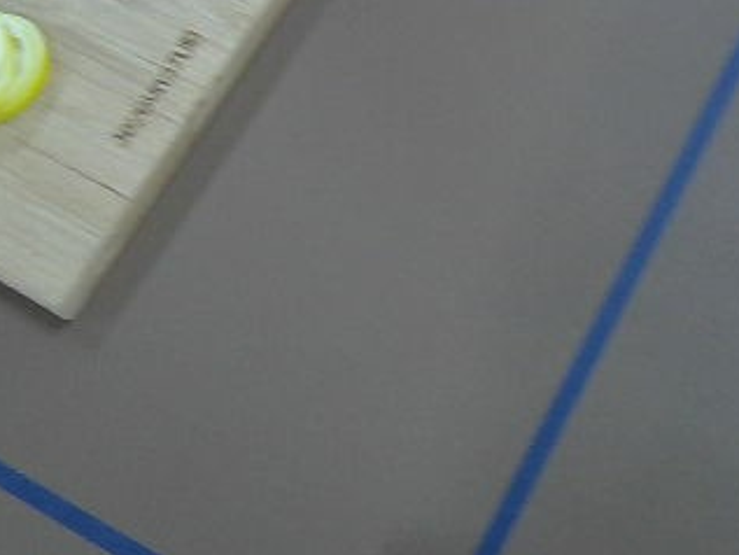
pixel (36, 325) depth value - 0.539 m
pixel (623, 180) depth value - 0.499 m
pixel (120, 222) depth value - 0.533 m
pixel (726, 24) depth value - 0.515 m
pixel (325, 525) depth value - 0.475 m
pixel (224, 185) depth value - 0.543 m
